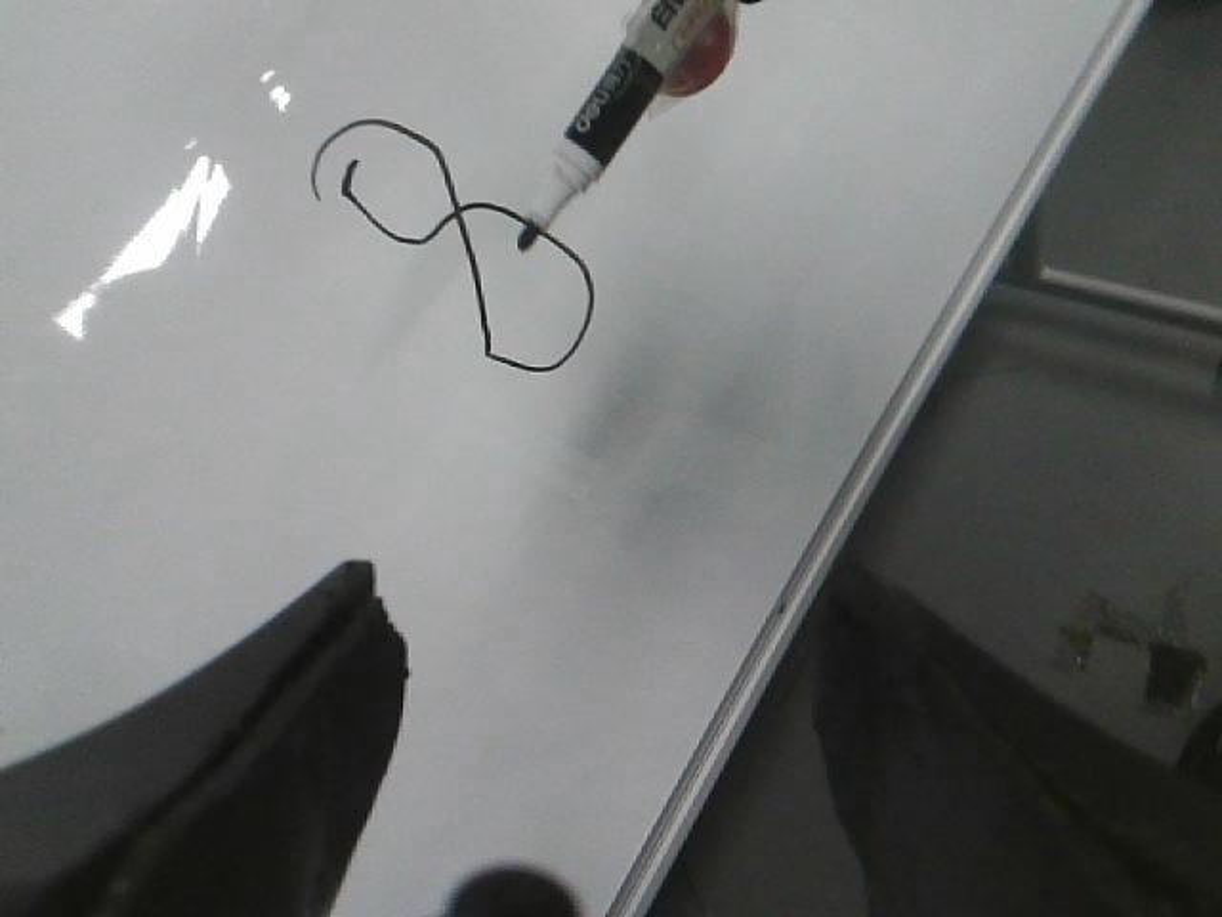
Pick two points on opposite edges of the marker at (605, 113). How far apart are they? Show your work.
Real size: about 1.4 cm
Edges: (586, 99), (629, 131)
Size in pixels = sqrt((629 - 586)^2 + (131 - 99)^2) = 54 px
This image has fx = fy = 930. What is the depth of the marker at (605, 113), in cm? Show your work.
Depth = focal length * real size / size in pixels = 930 * 1.4 / 54 = 24.1 cm
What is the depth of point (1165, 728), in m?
0.979
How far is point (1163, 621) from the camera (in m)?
1.037
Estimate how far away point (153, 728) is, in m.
0.074
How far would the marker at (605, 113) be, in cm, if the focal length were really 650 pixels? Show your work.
Depth = focal length * real size / size in pixels = 650 * 1.4 / 54 = 16.9 cm
